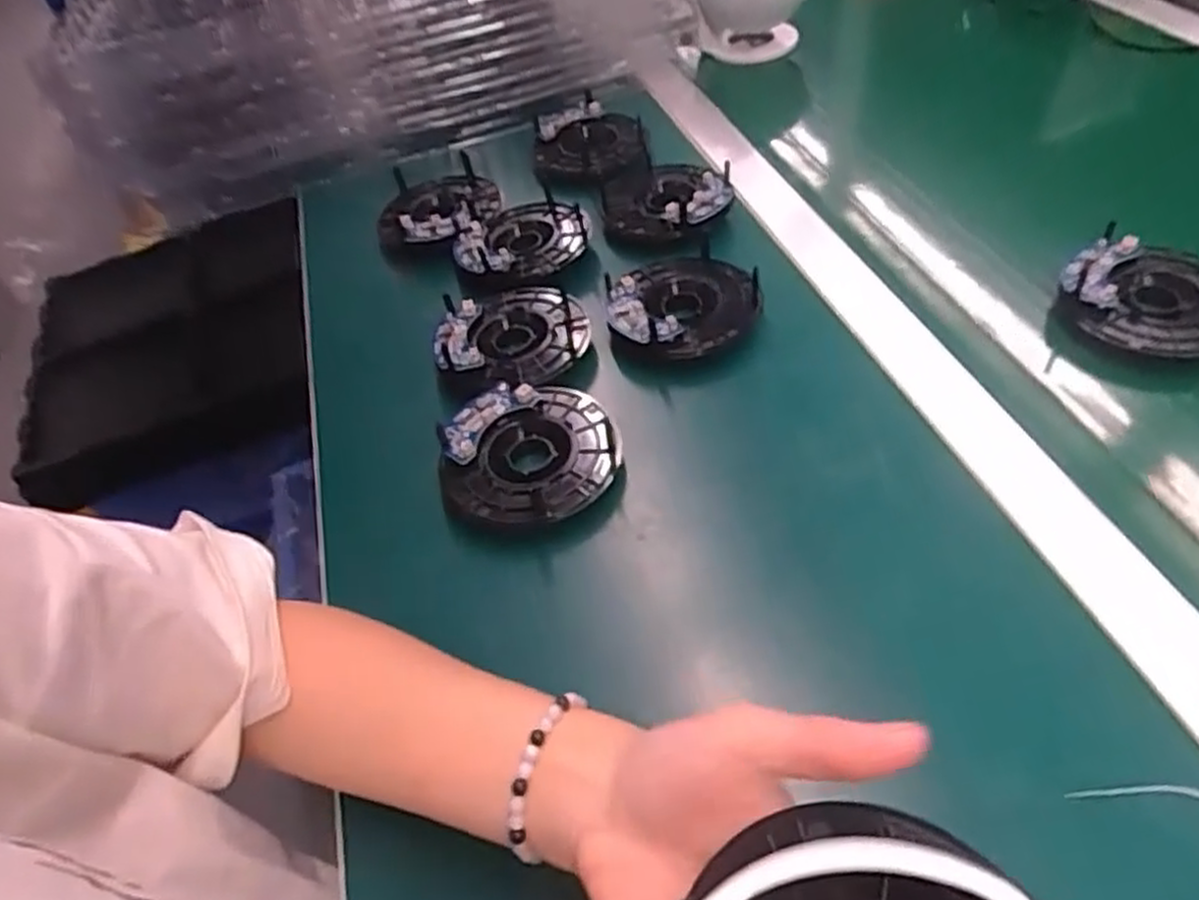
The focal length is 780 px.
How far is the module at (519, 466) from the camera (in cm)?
44.2
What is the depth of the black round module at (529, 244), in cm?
57.4
